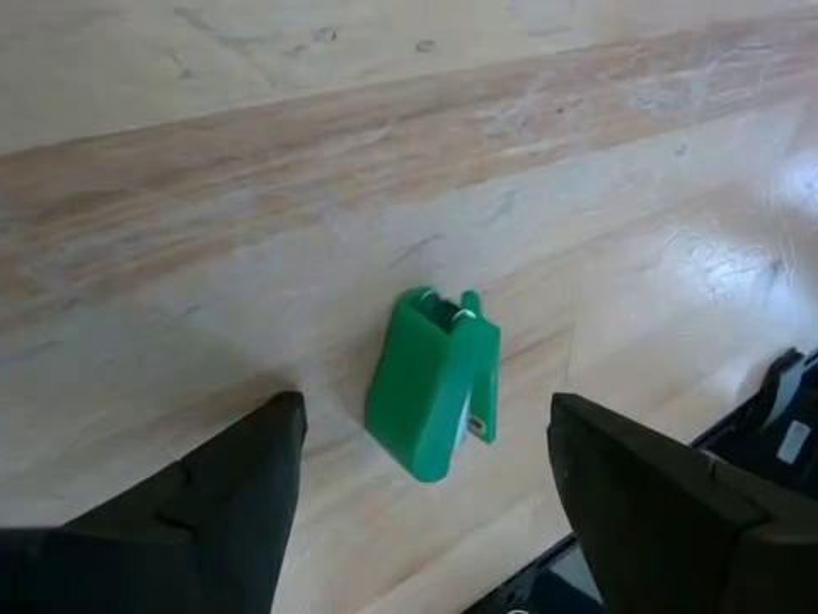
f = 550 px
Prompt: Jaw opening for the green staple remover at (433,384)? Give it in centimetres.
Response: 2.6 cm.

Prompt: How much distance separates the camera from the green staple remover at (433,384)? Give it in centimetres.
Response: 10.6 cm.

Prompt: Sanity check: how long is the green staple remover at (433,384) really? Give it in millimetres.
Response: 39 mm.

